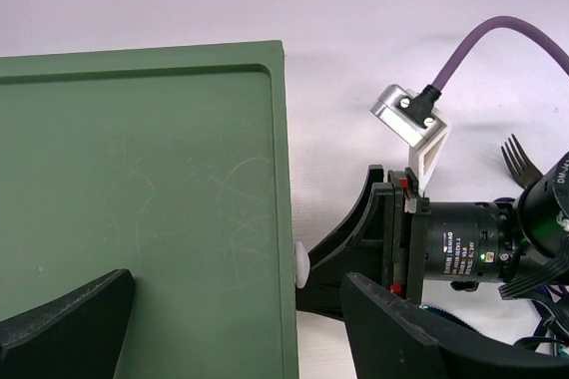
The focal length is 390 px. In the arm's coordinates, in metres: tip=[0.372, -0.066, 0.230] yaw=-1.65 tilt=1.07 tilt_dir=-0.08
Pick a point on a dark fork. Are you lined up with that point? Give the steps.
Dark fork: at (525, 172)
Where the gripper would land if lowered straight down: (237, 280)
Gap right in the picture ≈ 0.264 m
Gap up in the picture ≈ 0.118 m
Picture right, in the arm's axes = (cos(yaw), sin(yaw)) = (cos(-1.65), sin(-1.65)) = (-0.079, -0.997)
Picture up, in the arm's axes = (-sin(yaw), cos(yaw)) = (0.997, -0.079)
Move = gap right × picture right + gap up × picture up = 0.264 × (-0.079, -0.997) + 0.118 × (0.997, -0.079) = (0.097, -0.273) m
New position = tip + move = (0.372, -0.066) + (0.097, -0.273) = (0.469, -0.339) m
Distance to move = √(0.097² + (-0.273)²) = 0.290 m
Lined up (within 0.02 m)? 0.290 ≥ 0.02, so no
